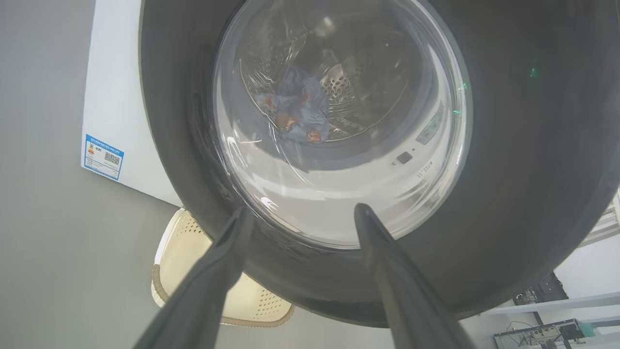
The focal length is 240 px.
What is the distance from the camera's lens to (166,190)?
46.3 cm

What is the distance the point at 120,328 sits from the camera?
416 mm

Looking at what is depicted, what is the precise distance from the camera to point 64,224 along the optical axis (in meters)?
0.44

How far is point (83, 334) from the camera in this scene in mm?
377

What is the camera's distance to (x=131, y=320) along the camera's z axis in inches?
16.99

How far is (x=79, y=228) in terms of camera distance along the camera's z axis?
44.8 centimetres

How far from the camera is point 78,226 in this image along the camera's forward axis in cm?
44.8

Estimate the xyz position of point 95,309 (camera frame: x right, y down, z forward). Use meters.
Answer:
(-0.395, 0.225, 0.406)

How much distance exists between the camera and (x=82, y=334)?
377 millimetres

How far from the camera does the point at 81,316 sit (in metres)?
0.39
